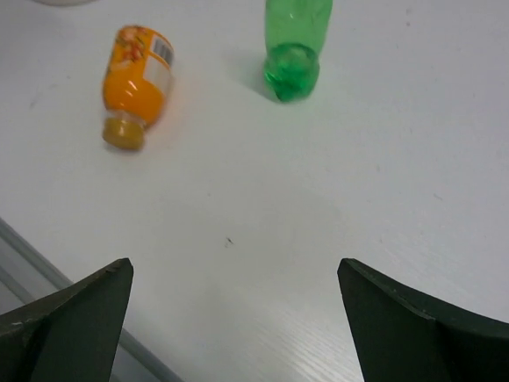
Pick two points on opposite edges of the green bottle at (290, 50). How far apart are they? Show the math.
Actual span ~ 5.3 cm
Edges: (267, 50), (321, 51)
Span in the image = sqrt((321 - 267)**2 + (51 - 50)**2) = 54 px
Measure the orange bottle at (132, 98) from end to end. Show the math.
Actual span ~ 12.2 cm
Edges: (120, 146), (151, 30)
Span in the image = sqrt((151 - 120)**2 + (146 - 30)**2) = 120 px
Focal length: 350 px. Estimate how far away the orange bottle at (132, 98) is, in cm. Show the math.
Distance = focal length * actual span / span in the image = 350 * 12.2 / 120 = 35.6 cm
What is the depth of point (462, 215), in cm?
32.2
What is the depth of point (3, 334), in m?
0.073
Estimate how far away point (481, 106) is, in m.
0.381
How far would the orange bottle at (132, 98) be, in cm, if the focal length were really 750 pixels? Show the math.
Distance = focal length * actual span / span in the image = 750 * 12.2 / 120 = 76.2 cm
